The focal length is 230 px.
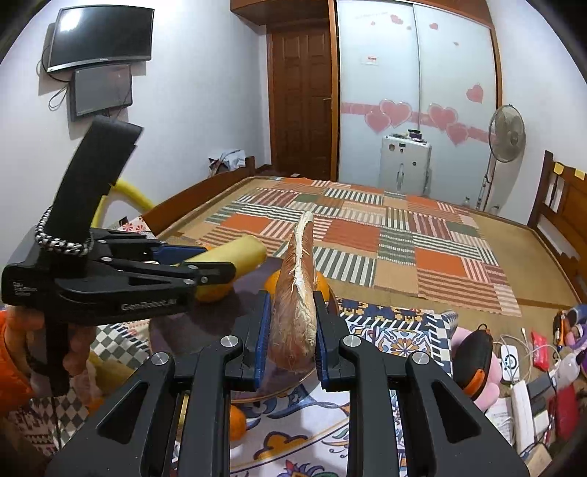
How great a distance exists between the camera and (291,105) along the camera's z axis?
232.9 centimetres

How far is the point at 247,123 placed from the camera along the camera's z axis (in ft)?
7.42

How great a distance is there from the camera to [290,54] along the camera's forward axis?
1973mm

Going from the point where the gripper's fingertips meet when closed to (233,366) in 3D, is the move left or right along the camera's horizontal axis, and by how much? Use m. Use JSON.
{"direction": "left", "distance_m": 0.019}

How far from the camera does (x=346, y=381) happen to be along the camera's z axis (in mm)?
61

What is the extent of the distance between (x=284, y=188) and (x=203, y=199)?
0.41 meters

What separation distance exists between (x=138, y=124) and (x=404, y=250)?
158.8cm

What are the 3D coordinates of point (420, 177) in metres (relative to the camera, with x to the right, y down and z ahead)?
(0.948, -0.471, 1.359)

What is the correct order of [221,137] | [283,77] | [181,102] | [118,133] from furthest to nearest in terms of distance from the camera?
[283,77] → [221,137] → [181,102] → [118,133]

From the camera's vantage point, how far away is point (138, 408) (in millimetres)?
44

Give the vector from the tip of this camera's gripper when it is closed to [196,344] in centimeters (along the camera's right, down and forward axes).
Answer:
(-8.9, 6.2, 6.4)

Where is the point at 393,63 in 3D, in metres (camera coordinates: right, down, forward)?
(0.884, -1.489, 1.271)

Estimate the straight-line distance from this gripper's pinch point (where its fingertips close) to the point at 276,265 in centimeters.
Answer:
15.5

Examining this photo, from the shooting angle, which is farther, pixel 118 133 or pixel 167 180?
pixel 167 180

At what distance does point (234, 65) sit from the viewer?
1.75 metres

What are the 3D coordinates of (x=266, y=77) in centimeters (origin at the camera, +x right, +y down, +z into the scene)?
(-24.7, -202.1, 222.1)

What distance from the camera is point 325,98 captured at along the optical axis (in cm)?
213.6

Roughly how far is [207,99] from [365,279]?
1.91 metres

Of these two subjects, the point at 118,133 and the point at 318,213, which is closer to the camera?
the point at 118,133

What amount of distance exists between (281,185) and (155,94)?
111.8 centimetres

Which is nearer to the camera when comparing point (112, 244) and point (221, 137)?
point (112, 244)

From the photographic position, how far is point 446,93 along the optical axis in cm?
120.3

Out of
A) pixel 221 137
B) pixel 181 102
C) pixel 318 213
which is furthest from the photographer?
pixel 221 137

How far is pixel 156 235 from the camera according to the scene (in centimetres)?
76.3

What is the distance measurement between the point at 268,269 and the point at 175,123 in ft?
5.34

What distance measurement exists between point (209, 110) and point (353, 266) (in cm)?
183.0

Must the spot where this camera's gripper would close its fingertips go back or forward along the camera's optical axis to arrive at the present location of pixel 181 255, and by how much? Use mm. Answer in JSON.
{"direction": "forward", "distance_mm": 62}
